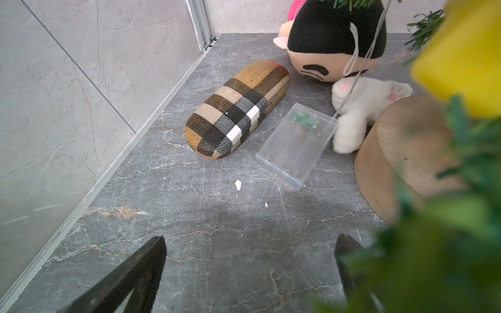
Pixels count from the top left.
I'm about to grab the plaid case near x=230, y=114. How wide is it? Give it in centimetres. 6 centimetres
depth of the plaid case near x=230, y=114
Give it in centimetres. 19 centimetres
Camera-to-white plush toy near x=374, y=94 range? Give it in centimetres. 18 centimetres
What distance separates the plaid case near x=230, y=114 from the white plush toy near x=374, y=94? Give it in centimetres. 15 centimetres
